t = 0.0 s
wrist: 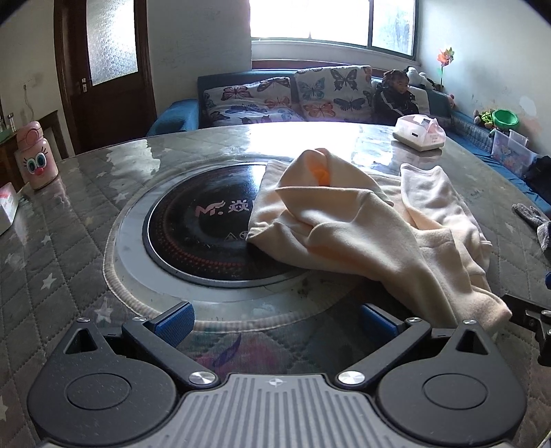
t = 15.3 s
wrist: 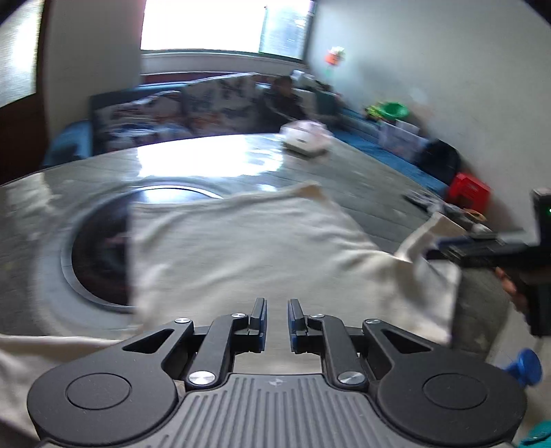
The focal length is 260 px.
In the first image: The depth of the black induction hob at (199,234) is 26 cm.
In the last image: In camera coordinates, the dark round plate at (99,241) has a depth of 26 cm.
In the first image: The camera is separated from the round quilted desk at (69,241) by 24 cm.
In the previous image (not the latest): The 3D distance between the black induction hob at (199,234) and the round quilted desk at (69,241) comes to 18 cm.
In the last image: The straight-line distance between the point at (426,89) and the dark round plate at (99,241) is 246 cm.
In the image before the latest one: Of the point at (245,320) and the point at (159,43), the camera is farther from the point at (159,43).
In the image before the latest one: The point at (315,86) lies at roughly 156 cm from the camera.
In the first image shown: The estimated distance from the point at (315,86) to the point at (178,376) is 192 cm.
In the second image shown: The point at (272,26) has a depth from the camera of 220 cm.
